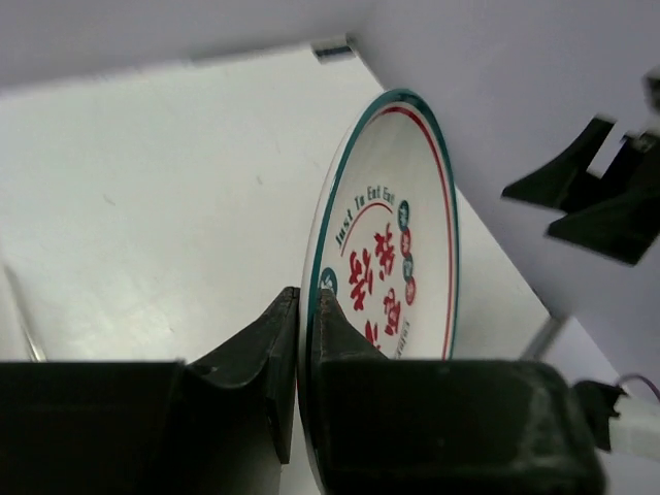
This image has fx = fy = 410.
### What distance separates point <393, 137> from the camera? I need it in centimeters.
around 20 cm

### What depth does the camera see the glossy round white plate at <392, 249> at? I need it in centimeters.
around 22 cm

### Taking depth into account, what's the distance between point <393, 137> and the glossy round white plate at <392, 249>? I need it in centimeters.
around 6 cm

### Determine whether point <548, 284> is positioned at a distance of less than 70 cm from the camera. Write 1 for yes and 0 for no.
0

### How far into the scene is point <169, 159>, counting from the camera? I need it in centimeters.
around 55 cm

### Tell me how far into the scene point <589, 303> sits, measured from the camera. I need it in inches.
around 31 in

